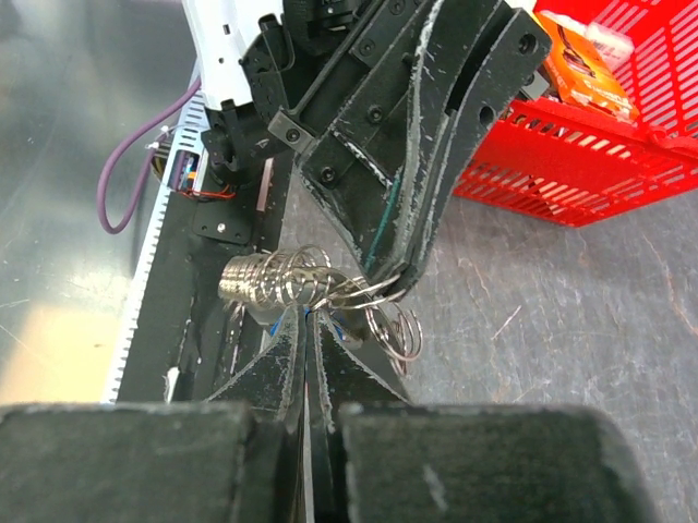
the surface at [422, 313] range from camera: 602 millimeters
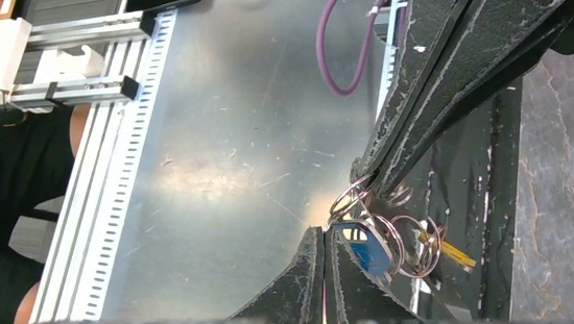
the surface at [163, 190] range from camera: 622 millimeters
